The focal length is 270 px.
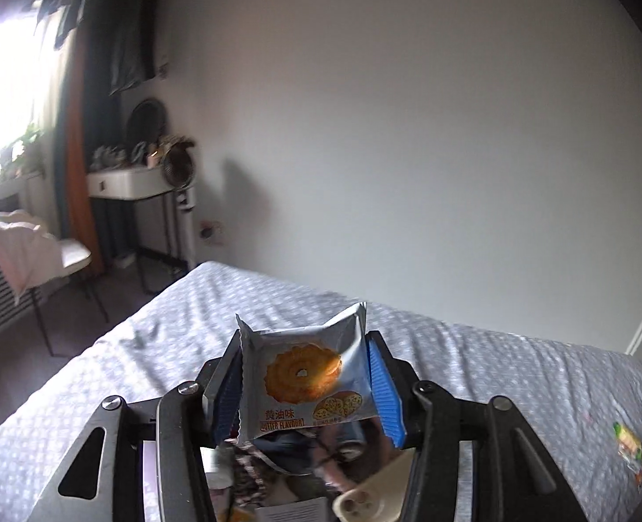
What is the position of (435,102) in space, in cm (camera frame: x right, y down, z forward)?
(45.1, -60.7, 85.0)

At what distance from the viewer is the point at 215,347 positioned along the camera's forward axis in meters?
0.48

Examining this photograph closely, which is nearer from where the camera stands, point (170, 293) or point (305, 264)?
point (170, 293)

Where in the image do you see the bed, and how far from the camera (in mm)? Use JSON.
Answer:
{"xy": [507, 368], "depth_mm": 466}

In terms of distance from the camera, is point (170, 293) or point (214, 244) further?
point (214, 244)

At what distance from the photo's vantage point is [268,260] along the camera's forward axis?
4.416ft

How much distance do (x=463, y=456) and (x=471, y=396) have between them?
0.445 ft

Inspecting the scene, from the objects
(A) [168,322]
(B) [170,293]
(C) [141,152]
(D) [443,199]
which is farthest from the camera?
(C) [141,152]

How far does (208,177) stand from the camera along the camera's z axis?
1.27 metres

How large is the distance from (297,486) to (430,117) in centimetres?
114.0

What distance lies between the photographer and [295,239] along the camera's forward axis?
1252 millimetres

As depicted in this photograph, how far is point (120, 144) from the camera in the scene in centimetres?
127.6

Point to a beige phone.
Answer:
(373, 506)

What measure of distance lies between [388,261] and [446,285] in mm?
288

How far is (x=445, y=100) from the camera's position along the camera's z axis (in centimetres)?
83.3

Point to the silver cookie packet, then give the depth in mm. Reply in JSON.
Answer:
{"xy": [304, 376], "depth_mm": 104}

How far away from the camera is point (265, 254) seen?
1337 mm

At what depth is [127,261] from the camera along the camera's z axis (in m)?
1.48

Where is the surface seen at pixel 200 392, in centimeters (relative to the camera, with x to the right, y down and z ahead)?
(-3.7, 4.1, 7.2)

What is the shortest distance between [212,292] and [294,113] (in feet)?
2.73
